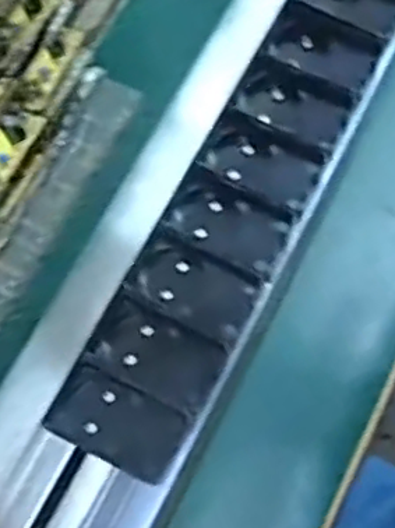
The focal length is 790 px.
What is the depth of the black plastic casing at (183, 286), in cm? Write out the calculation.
Edges: (136, 262), (247, 319)
Real size ≈ 7.2 cm
Size in pixels = √((247 - 136)² + (319 - 262)²) = 125 px
Depth = focal length × real size / size in pixels = 790 × 7.2 / 125 = 45.5 cm
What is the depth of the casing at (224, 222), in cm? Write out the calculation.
Edges: (173, 200), (280, 253)
Real size ≈ 7.1 cm
Size in pixels = √((280 - 173)² + (253 - 200)²) = 119 px
Depth = focal length × real size / size in pixels = 790 × 7.1 / 119 = 47.1 cm
